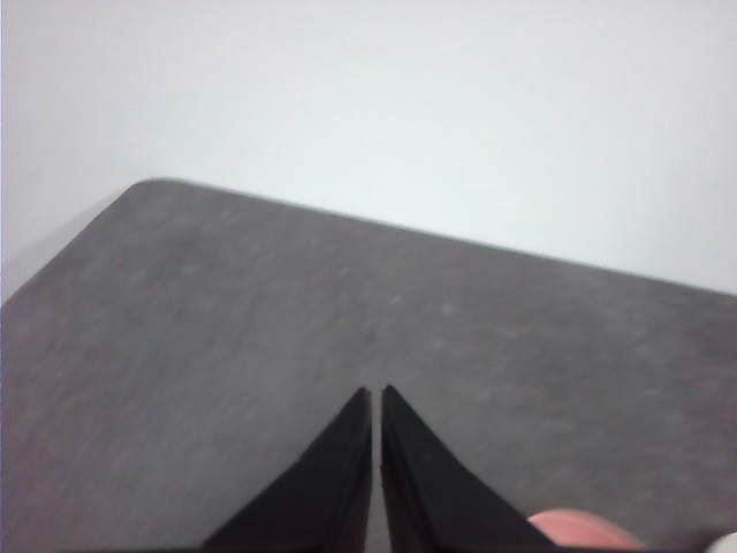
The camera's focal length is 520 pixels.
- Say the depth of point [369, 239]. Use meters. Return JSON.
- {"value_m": 0.745}
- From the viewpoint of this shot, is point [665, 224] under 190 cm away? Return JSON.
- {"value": true}
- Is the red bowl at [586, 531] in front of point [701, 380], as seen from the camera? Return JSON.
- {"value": true}
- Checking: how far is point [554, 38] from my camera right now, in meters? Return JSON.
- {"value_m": 0.660}
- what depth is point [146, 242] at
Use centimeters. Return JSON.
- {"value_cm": 61.6}
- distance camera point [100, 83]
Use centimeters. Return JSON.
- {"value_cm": 68.2}
